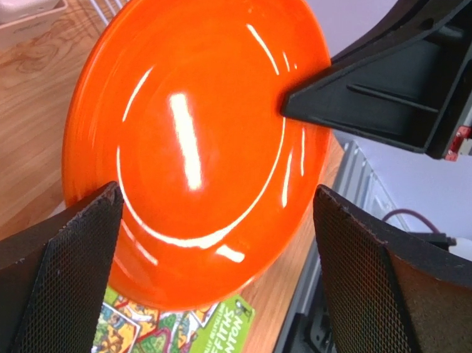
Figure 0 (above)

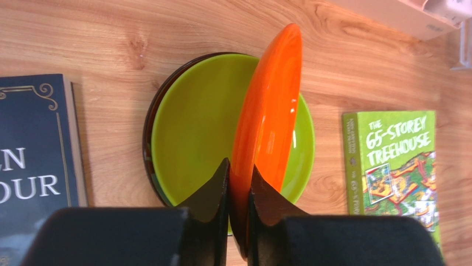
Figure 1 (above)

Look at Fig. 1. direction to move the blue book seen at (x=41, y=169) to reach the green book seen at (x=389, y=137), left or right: right
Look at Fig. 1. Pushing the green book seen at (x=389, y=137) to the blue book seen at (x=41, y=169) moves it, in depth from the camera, closer
